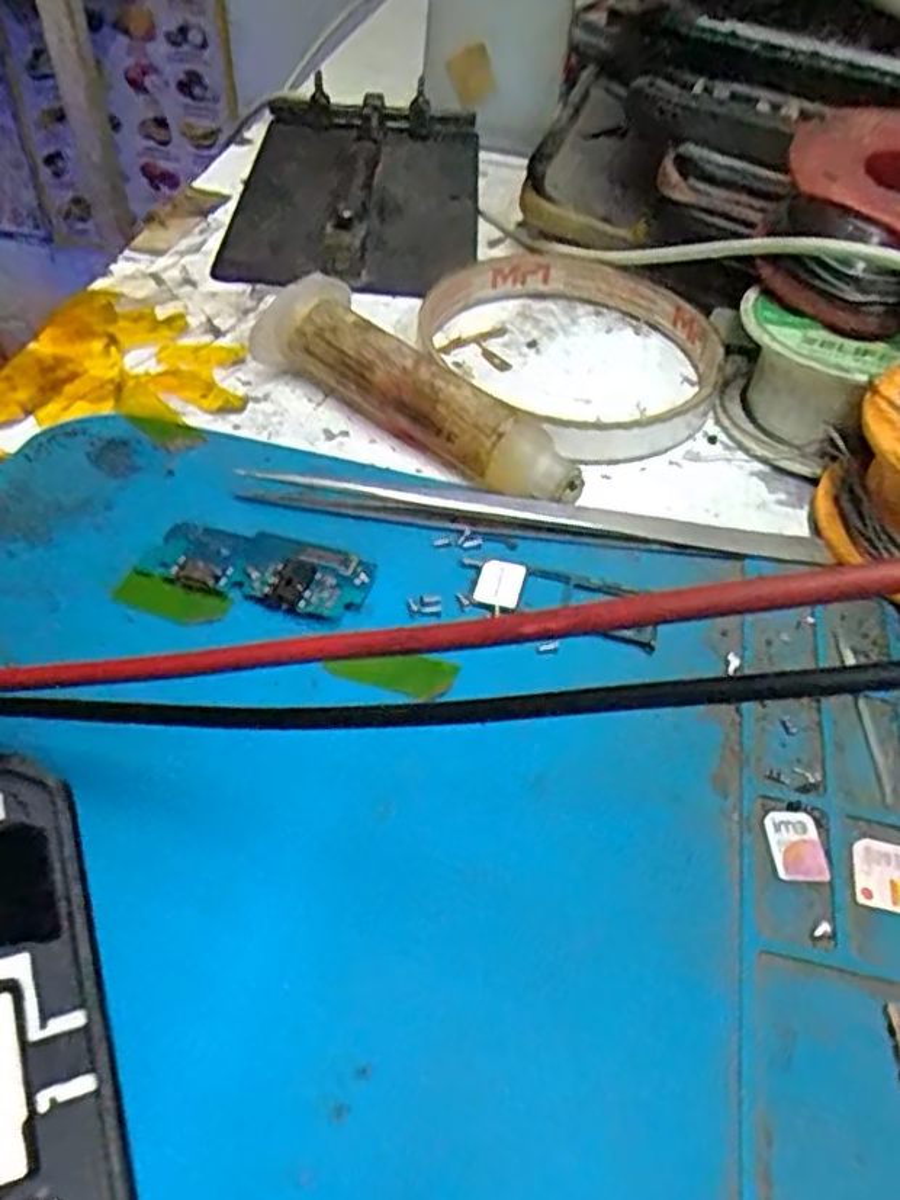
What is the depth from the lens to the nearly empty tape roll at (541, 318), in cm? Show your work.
Opposite edges: (468, 266), (695, 434)
Actual span parallel to the image plane ≈ 7.8 cm
Span in the image = √((695 − 468)² + (434 − 266)²) = 282 px
Focal length ≈ 880 px
Depth = focal length × actual span ÷ span in the image = 880 × 7.8 ÷ 282 = 24.3 cm
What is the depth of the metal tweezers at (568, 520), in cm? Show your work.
Opposite edges: (238, 486), (820, 546)
Actual span parallel to the image plane ≈ 12.9 cm
Span in the image = √((820 − 238)² + (546 − 486)²) = 585 px
Depth = focal length × actual span ÷ span in the image = 880 × 12.9 ÷ 585 = 19.4 cm
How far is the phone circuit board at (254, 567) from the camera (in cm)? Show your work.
Opposite edges: (151, 550), (366, 599)
Actual span parallel to the image plane ≈ 4.5 cm
Span in the image = √((366 − 151)² + (599 − 550)²) = 221 px
Depth = focal length × actual span ÷ span in the image = 880 × 4.5 ÷ 221 = 17.9 cm
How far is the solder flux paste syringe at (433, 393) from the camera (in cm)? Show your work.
Opposite edges: (267, 305), (583, 486)
Actual span parallel to the image plane ≈ 8.8 cm
Span in the image = √((583 − 267)² + (486 − 305)²) = 364 px
Depth = focal length × actual span ÷ span in the image = 880 × 8.8 ÷ 364 = 21.3 cm
